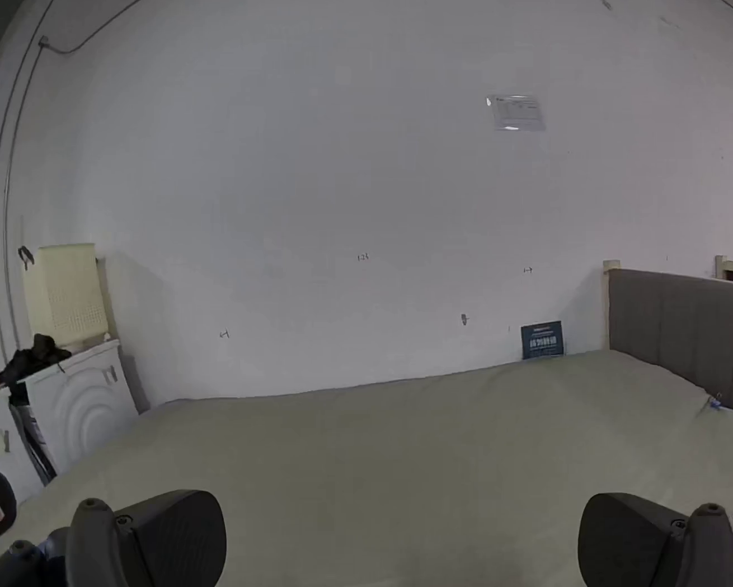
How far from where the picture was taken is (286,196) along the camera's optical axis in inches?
45.89

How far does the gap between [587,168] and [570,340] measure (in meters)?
0.702

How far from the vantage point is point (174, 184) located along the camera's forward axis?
1226 mm

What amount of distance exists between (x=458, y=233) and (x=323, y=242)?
0.487 metres

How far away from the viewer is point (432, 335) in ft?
3.718

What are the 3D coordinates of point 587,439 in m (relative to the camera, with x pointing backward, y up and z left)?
(-0.492, -0.290, -0.450)

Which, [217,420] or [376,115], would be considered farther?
[376,115]

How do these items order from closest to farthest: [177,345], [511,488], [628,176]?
[511,488], [628,176], [177,345]

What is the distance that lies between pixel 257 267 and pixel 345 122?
25.26 inches

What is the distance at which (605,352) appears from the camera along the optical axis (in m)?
0.890

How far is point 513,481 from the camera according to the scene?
1.476ft

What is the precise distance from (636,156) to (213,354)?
6.606ft

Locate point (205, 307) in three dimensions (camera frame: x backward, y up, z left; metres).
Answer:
(-1.250, -0.042, 0.684)

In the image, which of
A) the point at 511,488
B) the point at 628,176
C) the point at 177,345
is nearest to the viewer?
the point at 511,488

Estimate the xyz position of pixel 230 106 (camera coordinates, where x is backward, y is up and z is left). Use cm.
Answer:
(-116.4, 81.2, 59.6)

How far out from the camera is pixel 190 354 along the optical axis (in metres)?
1.280

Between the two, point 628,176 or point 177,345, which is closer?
point 628,176

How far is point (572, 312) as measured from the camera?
105.3 cm

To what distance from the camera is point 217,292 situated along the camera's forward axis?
4.053 feet

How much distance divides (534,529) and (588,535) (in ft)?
1.405

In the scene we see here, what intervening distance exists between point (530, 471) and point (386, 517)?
0.276 meters

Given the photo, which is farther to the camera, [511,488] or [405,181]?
[405,181]

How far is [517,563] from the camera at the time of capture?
0.284 metres
